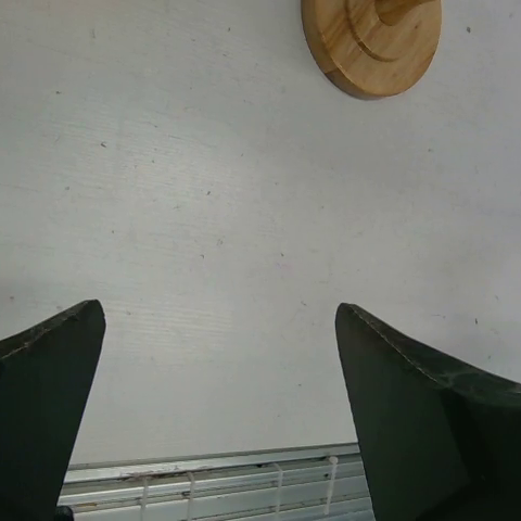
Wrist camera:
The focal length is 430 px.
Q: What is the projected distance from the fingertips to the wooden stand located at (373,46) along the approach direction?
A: I'd say 32.2cm.
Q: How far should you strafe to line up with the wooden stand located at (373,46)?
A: Probably 13.2cm right.
